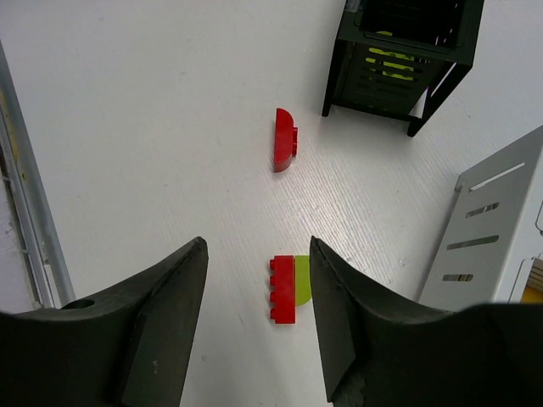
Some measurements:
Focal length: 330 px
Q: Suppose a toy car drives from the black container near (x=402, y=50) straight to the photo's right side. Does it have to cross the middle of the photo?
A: No.
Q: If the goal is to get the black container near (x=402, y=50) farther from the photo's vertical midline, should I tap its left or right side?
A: Left.
